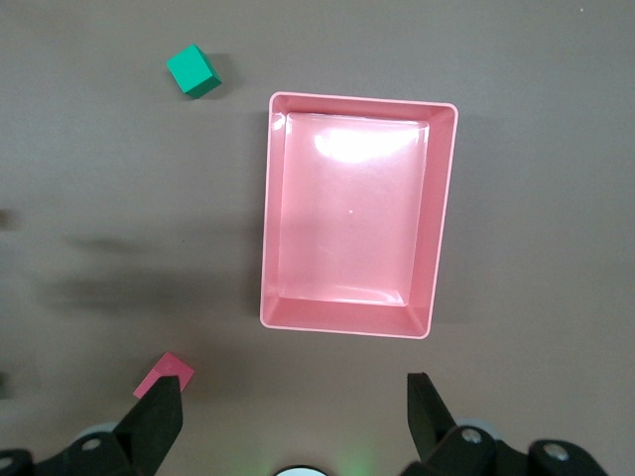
So how far away from us is the bin near 268,213 in this picture? Reply in plain English.
Answer: The range from the camera to the bin near 268,213 is 54.0 centimeters.
So how far away from us is the point at 80,301 in this picture? Reply in plain English.
Answer: The range from the camera to the point at 80,301 is 65.9 centimeters.
So how far away from us is the point at 32,379 in this picture? Reply in plain English.
Answer: The range from the camera to the point at 32,379 is 69.1 centimeters.
So how far away from us is the point at 61,461 in this picture? Reply in plain English.
Answer: The range from the camera to the point at 61,461 is 10.1 centimeters.
So how far away from us is the point at 387,21 in this picture? Reply in plain English.
Answer: The range from the camera to the point at 387,21 is 55.7 centimeters.
